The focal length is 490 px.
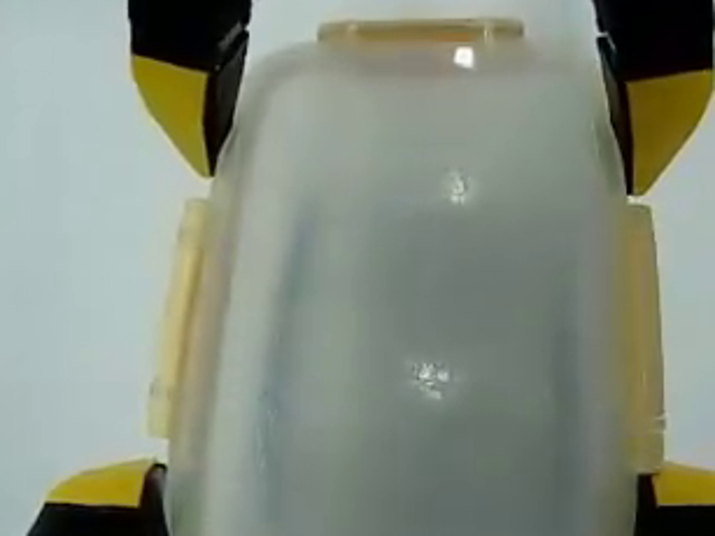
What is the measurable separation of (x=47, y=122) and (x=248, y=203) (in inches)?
7.67

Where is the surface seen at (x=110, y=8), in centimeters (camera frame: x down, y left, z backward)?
(-18.3, 18.7, -29.2)

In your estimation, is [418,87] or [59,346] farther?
[59,346]

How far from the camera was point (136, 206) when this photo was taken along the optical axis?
22.5cm

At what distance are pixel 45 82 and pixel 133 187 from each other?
0.151 m

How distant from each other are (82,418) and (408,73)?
8.26 inches

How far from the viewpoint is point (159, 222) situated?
0.219 meters

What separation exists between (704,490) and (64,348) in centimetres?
25.4

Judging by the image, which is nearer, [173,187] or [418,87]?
[418,87]

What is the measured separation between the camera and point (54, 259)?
8.97 inches

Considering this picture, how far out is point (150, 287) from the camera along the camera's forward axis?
0.210m

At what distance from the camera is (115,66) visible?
26.6 cm

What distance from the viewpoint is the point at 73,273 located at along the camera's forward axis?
222 mm

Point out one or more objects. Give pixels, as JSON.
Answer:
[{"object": "clear plastic food container", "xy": [401, 374]}]

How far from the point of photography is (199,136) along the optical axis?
0.123 meters

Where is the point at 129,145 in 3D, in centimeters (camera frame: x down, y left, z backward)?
(-6.3, 12.4, -24.0)

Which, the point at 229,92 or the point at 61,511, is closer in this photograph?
the point at 61,511

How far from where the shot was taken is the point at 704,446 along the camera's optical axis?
5.62 inches
